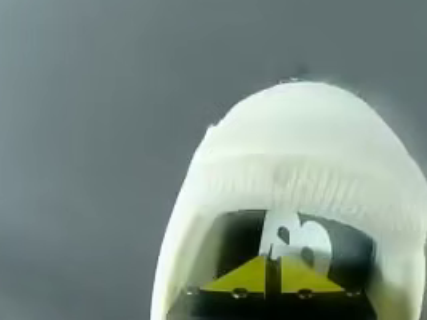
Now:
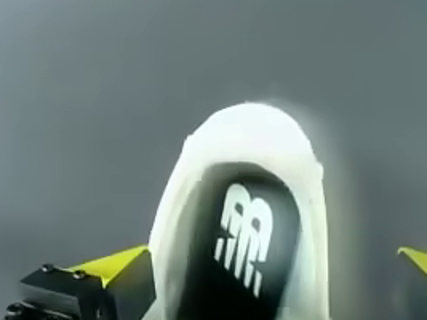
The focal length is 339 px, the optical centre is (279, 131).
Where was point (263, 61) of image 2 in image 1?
[305, 17]
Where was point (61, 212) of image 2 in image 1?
[62, 222]
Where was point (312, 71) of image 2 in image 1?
[371, 27]
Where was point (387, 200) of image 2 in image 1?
out of view
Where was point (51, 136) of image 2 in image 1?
[45, 132]
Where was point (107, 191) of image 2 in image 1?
[114, 196]
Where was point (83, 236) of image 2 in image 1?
[90, 251]
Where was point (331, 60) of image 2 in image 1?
[394, 13]
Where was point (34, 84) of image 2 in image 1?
[23, 70]
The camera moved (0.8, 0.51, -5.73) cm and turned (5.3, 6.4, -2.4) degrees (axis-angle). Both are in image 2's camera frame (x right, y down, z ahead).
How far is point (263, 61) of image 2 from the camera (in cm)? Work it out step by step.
Match in image 1: (305, 17)
Lens distortion: too large to triangulate
Depth by eye ≈ 23.5 cm
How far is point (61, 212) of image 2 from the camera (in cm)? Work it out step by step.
Match in image 1: (62, 222)
Lens distortion: too large to triangulate
Depth by eye ≈ 20.4 cm
